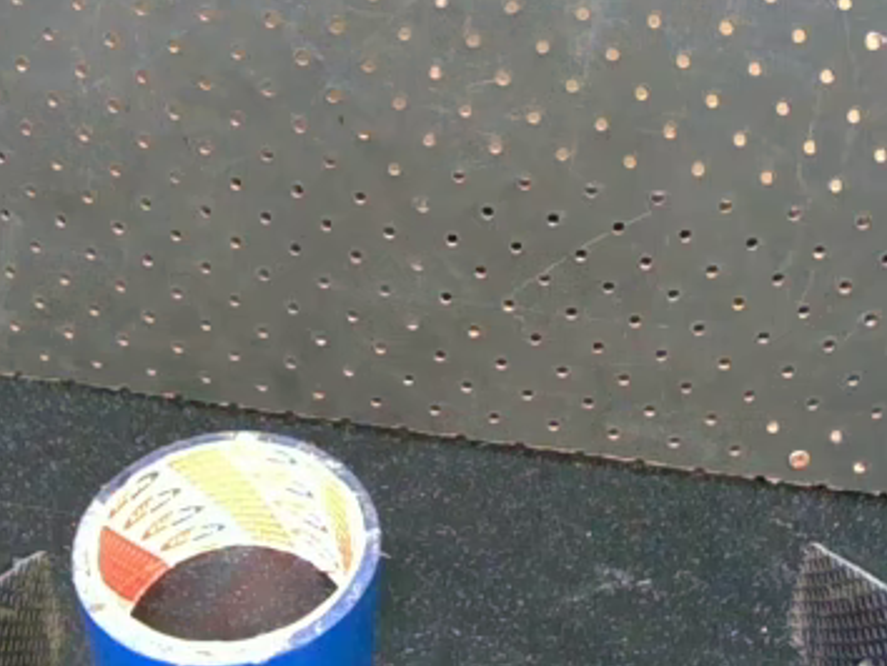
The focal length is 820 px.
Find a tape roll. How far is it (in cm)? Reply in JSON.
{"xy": [226, 491], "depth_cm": 29.3}
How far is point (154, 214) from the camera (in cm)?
34.6
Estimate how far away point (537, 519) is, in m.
0.324
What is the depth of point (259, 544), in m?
0.307
